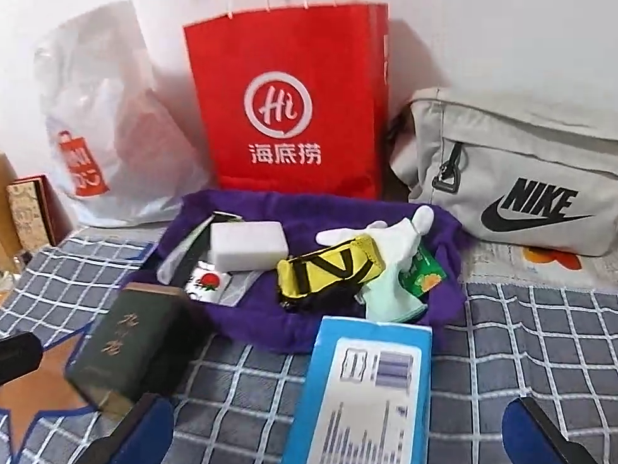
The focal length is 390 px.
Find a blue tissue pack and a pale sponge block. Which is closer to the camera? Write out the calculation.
Blue tissue pack: pixel (353, 459), depth ≈ 22.7 cm
Pale sponge block: pixel (241, 245), depth ≈ 40.9 cm
Depths: 22.7 < 40.9
Answer: blue tissue pack
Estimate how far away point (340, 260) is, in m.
0.402
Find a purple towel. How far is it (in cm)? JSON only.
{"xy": [259, 319], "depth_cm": 34.3}
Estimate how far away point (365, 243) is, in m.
0.401
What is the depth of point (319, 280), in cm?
38.5
